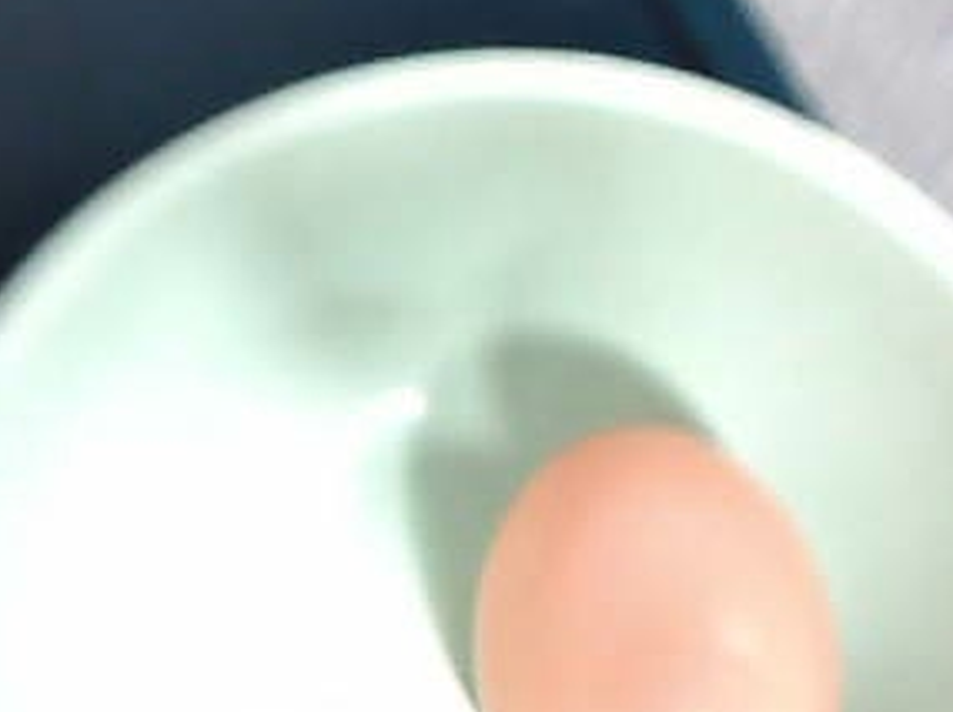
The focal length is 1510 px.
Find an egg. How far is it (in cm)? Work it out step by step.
Pixel: (653, 630)
Opposite edges: (478, 673), (837, 639)
Size in pixels = √((837 − 478)² + (673 − 639)²) = 361 px
Physical size ≈ 4.7 cm
Depth = focal length × physical size / size in pixels = 1510 × 4.7 / 361 = 19.7 cm
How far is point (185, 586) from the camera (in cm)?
21.3
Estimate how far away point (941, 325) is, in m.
0.169
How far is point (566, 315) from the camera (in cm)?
20.0
